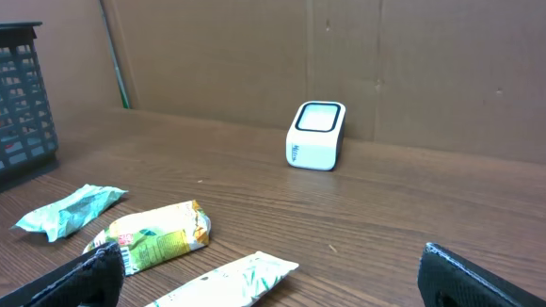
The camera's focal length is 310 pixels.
> Nearer to camera: point (x=51, y=238), or point (x=463, y=72)?
Between point (x=51, y=238) and point (x=463, y=72), the lens is nearest to point (x=51, y=238).
> Which is nearer to the camera, would you say: point (x=56, y=62) or point (x=479, y=12)?
Looking at point (x=56, y=62) and point (x=479, y=12), what sits nearer the lens is point (x=479, y=12).
> Given 200 millimeters, is point (x=430, y=284) nearer the camera than that?
Yes.
> In the actual world, point (x=51, y=238) is how far from point (x=229, y=56)?
As the crow flies, point (x=51, y=238) to point (x=229, y=56) is 530 millimeters.
> What's the depth to point (x=229, y=56)?
The camera is separated from point (x=229, y=56) by 746 millimeters.
> What is the true 3D distance from point (x=494, y=206) to point (x=430, y=284)?
Going straight from point (x=494, y=206) to point (x=430, y=284) covers 412 millimeters.
